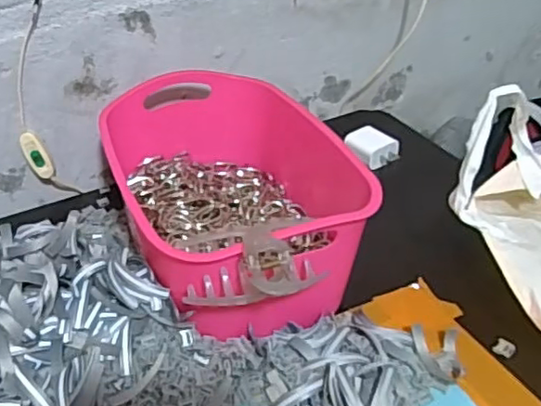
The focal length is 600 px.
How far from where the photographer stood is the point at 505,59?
0.934 metres

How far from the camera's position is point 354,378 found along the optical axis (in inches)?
18.94

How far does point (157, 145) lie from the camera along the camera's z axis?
0.647m

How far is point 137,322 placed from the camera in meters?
0.479

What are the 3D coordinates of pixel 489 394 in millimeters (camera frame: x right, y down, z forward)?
(151, 135, 494)

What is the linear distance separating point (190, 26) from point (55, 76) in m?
0.159

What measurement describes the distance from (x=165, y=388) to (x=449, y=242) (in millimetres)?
315

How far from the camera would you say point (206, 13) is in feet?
2.109

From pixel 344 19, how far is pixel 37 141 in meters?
0.396

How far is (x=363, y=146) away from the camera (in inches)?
28.54

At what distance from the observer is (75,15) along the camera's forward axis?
0.570m

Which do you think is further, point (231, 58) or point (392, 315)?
point (231, 58)

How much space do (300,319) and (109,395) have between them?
6.48 inches

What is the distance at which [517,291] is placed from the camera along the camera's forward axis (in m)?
0.506

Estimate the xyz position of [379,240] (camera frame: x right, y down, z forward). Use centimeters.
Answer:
(10.1, 3.3, 63.5)

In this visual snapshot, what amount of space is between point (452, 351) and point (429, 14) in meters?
0.471

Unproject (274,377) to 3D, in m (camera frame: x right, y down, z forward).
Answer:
(-0.002, 0.130, 0.483)

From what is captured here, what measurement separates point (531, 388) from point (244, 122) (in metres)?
0.346

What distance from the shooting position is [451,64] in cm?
89.0
